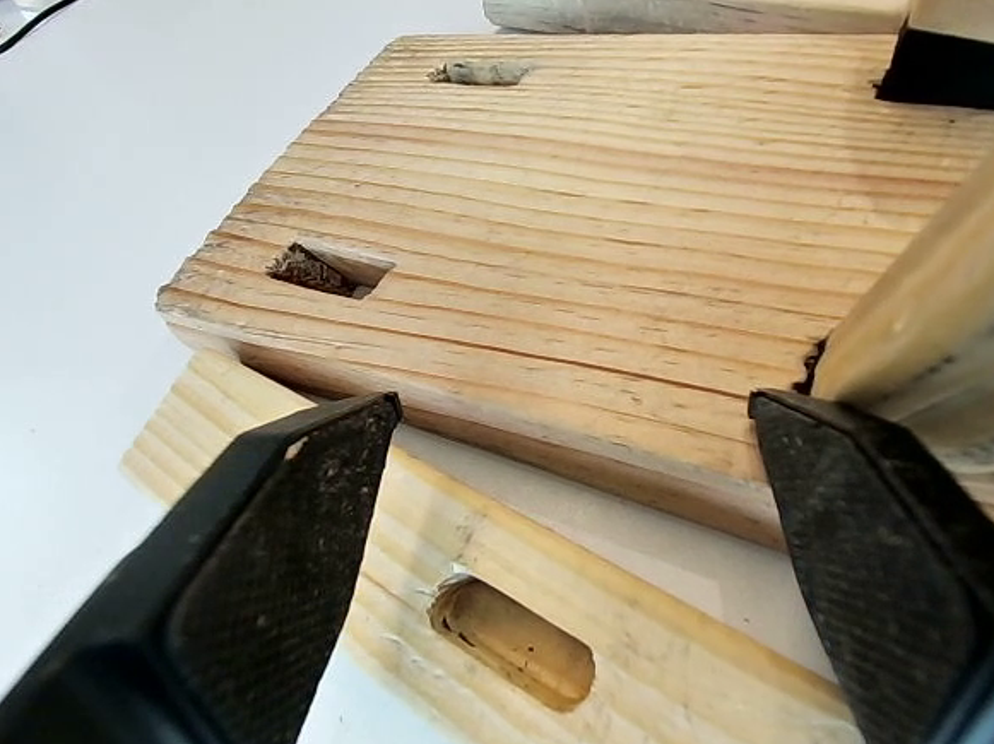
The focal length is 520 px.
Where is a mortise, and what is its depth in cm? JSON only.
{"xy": [546, 662], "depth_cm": 9.7}
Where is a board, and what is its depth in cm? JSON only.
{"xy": [596, 248], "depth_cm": 12.9}
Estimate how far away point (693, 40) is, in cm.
17.8
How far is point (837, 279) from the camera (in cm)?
11.2
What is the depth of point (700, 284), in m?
0.12
